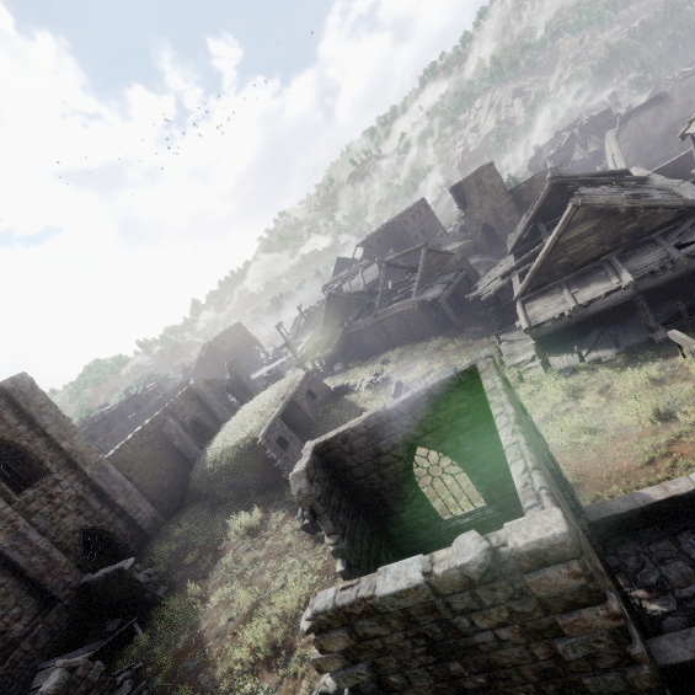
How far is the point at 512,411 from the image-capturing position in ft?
23.8

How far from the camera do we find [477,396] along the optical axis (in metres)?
10.1

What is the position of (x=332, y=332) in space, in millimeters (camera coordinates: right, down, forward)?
(-1486, -1407, 39873)

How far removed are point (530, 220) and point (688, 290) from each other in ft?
37.9

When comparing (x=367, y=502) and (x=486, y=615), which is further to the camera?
(x=367, y=502)

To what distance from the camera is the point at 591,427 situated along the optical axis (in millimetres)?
14283

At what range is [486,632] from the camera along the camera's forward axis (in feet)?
17.5

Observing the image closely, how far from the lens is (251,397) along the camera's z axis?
35.3 meters

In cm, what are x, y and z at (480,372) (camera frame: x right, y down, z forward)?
(316, 60, 928)

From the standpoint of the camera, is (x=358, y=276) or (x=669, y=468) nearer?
(x=669, y=468)

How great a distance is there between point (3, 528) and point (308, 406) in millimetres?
15512

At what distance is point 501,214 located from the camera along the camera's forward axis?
1938 inches

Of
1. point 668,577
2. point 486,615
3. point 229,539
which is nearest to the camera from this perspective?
point 486,615

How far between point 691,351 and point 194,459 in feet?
86.0

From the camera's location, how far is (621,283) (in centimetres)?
1708

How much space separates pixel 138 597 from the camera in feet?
54.5

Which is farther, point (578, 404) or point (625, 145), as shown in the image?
point (625, 145)

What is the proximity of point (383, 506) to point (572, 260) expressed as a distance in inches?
608

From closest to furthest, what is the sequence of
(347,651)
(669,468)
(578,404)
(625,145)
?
(347,651)
(669,468)
(578,404)
(625,145)

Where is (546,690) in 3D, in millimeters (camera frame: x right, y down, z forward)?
(2947, 5085, 5570)

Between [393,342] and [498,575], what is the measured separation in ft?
99.4

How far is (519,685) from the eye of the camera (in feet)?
18.5

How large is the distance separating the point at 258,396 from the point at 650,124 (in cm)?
5680
